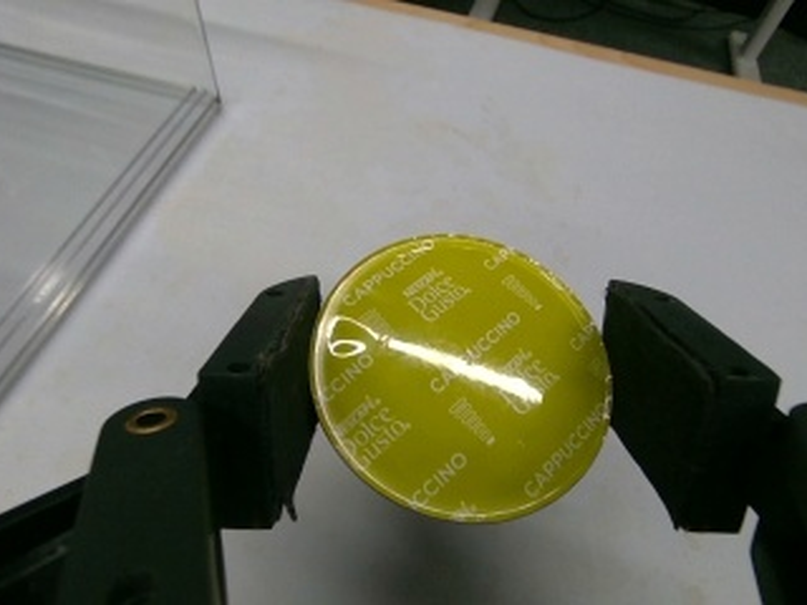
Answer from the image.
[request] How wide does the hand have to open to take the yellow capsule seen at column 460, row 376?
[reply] 4.7 centimeters
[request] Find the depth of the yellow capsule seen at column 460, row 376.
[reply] 8.5 centimeters
